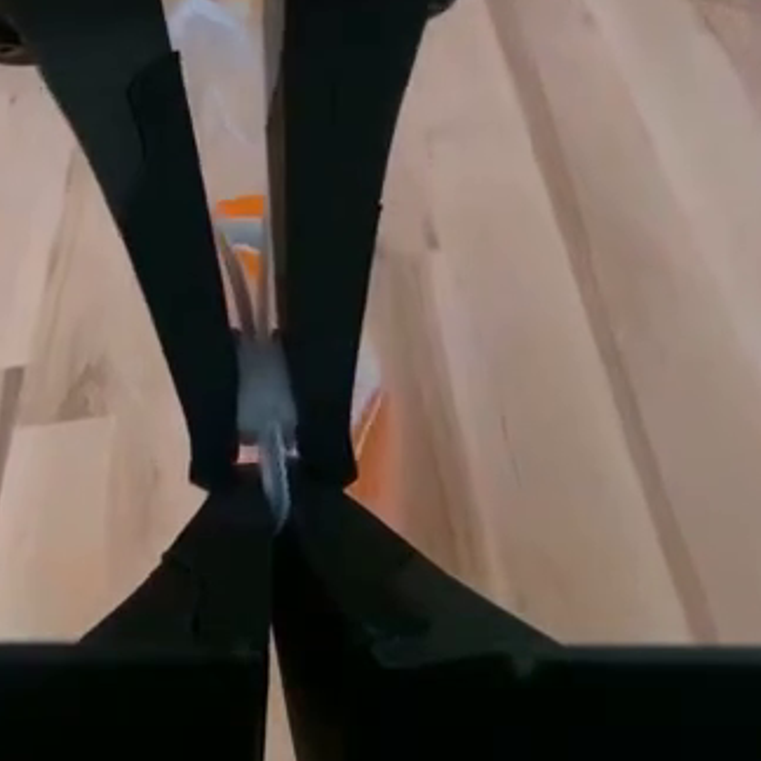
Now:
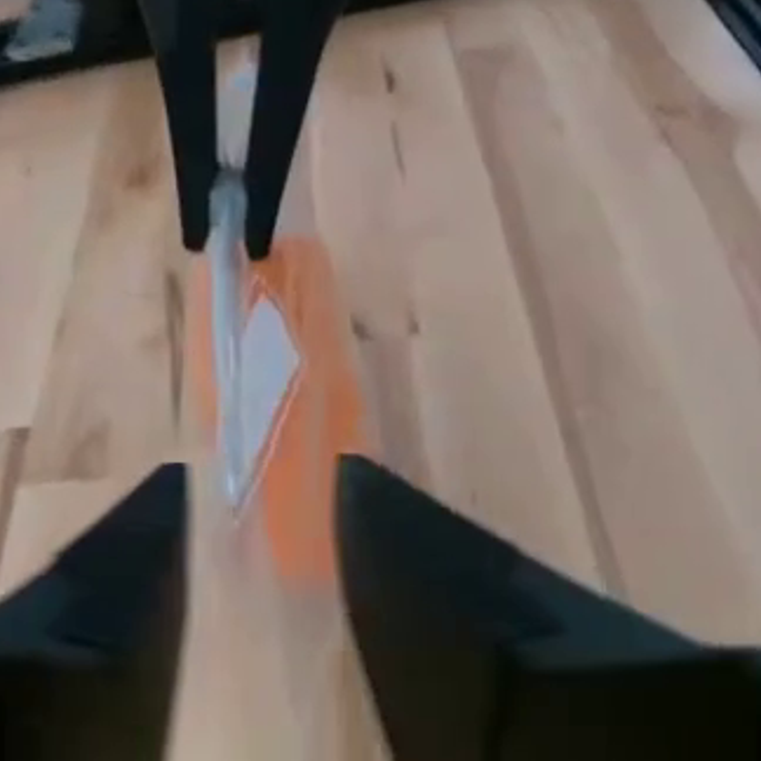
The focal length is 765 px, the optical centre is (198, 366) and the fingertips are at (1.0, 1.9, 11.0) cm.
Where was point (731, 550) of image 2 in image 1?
out of view
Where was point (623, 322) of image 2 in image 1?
[664, 226]
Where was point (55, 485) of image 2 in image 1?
[53, 425]
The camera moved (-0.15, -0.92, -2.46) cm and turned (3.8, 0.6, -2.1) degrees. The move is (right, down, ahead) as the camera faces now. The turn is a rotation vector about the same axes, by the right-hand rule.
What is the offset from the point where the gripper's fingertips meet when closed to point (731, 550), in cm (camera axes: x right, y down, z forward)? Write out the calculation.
In image 1: out of view, so can't triangulate
Estimated depth ≈ 24.9 cm
Right of the camera ≈ 17.6 cm
Down from the camera ≈ 6.1 cm
From the fingertips = (right, down, depth) - fingertips = (17.6, 6.1, 24.9) - (1.0, 1.9, 11.0) = (16.6, 4.2, 13.9) cm
Between the fingers? no
